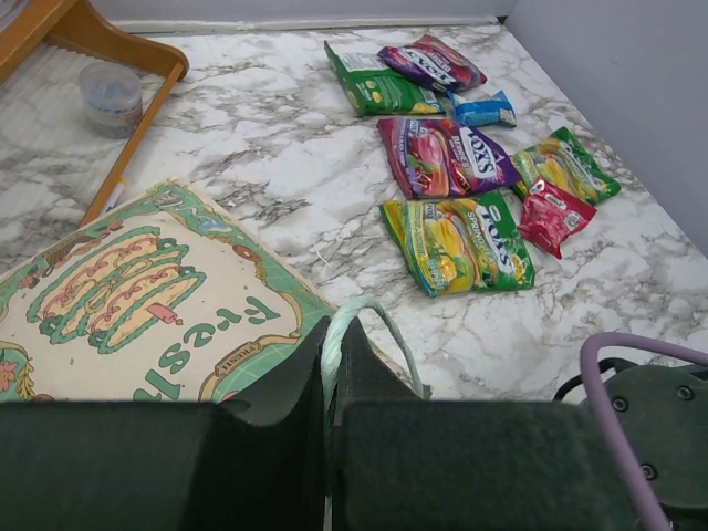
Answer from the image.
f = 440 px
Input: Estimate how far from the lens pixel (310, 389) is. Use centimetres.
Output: 8.6 cm
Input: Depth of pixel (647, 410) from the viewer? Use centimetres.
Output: 18.1 cm
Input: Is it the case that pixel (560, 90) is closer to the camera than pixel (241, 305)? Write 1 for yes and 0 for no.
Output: 0
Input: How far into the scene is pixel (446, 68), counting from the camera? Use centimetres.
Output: 65.7 cm
